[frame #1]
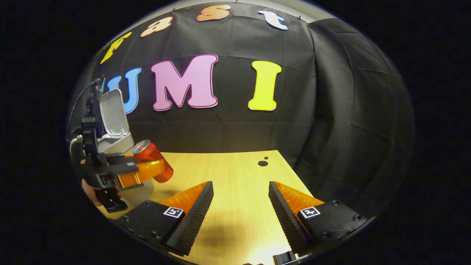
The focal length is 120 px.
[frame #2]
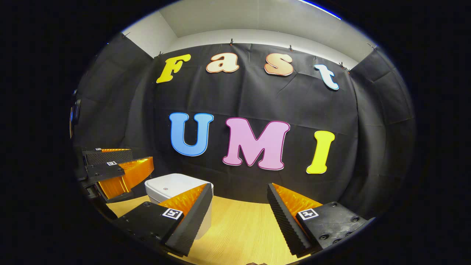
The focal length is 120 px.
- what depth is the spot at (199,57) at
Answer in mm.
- 665 mm
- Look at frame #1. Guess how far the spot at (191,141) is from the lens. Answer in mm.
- 645 mm
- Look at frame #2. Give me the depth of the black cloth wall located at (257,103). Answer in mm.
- 644 mm
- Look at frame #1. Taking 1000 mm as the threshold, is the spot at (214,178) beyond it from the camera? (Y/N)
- N
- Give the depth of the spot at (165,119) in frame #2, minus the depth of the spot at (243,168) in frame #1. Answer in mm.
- 131 mm
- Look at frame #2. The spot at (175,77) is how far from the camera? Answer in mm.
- 677 mm
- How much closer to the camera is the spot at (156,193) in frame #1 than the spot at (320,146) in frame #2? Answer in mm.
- 235 mm
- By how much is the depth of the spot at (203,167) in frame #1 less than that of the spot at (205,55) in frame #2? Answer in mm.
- 113 mm
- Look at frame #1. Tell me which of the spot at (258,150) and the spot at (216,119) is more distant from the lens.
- the spot at (258,150)
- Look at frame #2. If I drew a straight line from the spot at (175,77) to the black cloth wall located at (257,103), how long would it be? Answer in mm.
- 646 mm
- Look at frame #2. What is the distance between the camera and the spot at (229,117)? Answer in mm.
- 669 mm
